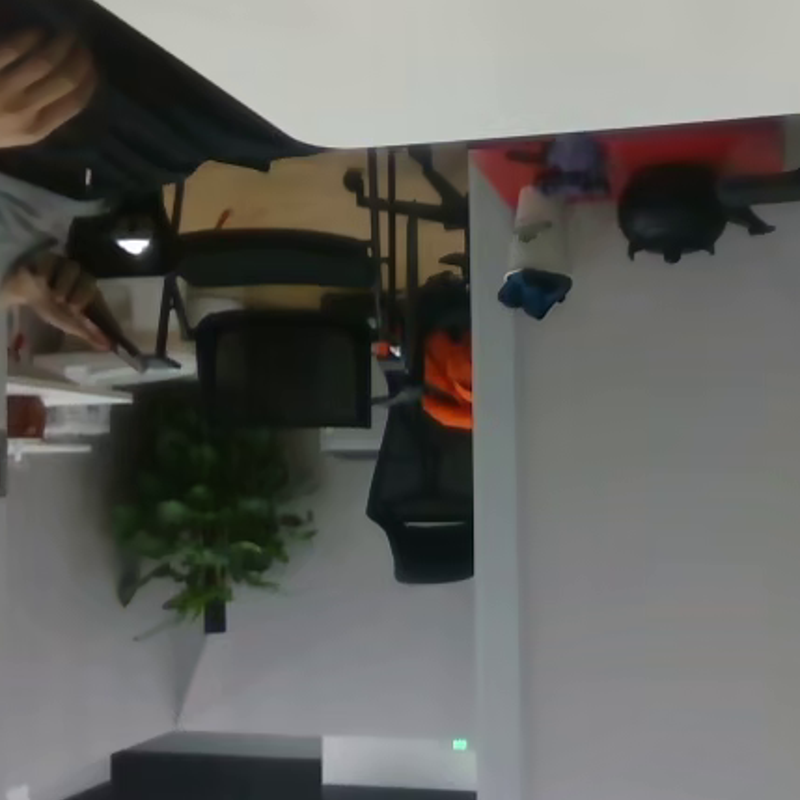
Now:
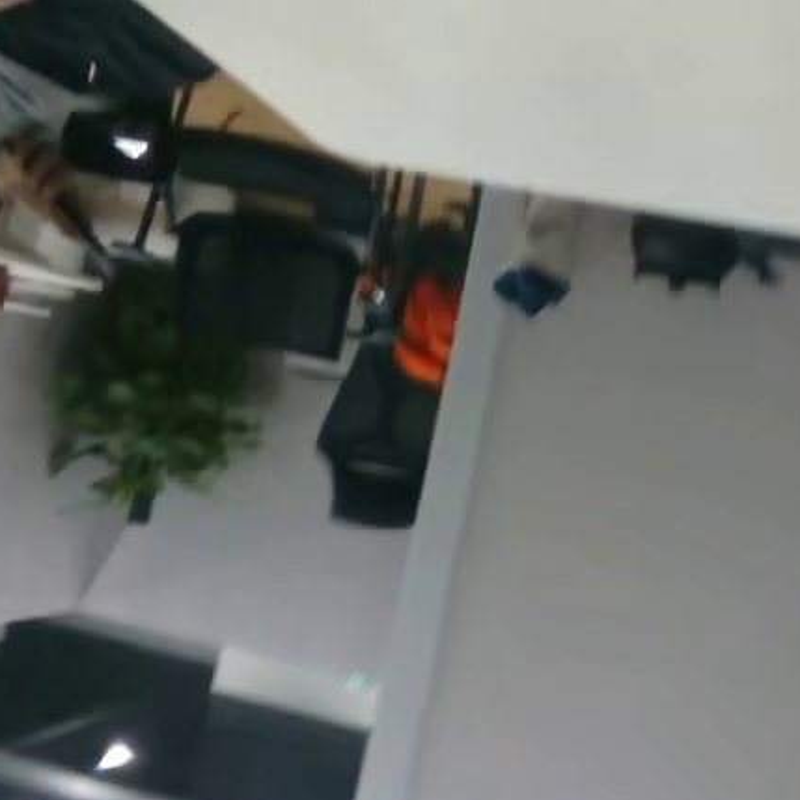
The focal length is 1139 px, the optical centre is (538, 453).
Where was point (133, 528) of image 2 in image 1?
[212, 639]
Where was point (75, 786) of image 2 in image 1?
out of view
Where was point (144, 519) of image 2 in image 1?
[221, 628]
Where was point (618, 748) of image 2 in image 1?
[717, 716]
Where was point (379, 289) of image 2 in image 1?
[394, 349]
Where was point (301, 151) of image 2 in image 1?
[294, 235]
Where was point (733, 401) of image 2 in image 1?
[752, 355]
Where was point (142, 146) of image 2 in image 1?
[144, 242]
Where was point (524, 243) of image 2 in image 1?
[518, 250]
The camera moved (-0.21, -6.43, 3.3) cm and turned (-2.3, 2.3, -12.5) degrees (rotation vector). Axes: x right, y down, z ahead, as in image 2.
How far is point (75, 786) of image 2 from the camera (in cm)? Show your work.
Same point in image 1: out of view, so can't triangulate
Depth by eye ≈ 596.7 cm
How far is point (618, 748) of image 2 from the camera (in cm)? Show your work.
Same point in image 1: (717, 716)
Lens distortion: small
Without the rotation = (717, 716) rotated by (2.3, -2.3, 12.5) degrees = (614, 695)
Parallax in y = 695 - 748 = -53 px
Pixels from centre = 695 - 453 = 242 px
Depth = (focal length · move down - pixels from centre · move ahead) / parallax = (1139 · (-6.43) - 242 · 3.3) / (-53) = (-7323.77 - 798.6) / (-53) = -8122.37 / (-53) = 153.3 cm
